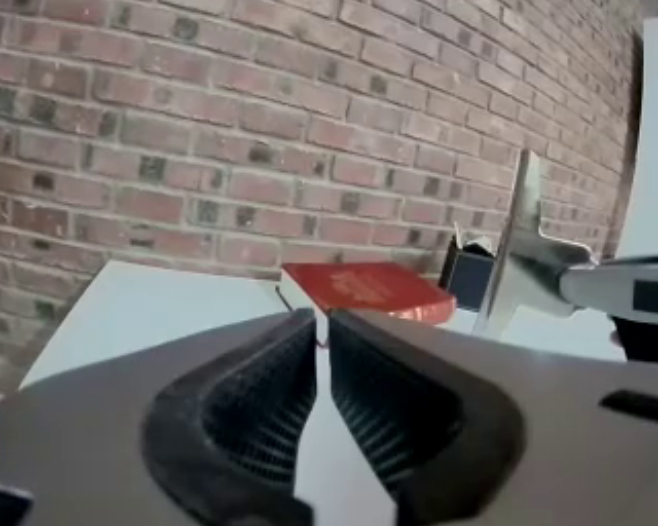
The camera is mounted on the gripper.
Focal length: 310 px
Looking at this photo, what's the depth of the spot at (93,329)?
32.0 centimetres.
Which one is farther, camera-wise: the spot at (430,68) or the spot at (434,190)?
The spot at (434,190).
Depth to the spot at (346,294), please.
48.8 centimetres.
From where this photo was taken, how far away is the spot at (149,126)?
40.4 centimetres.
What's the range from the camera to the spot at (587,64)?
73.7 centimetres.
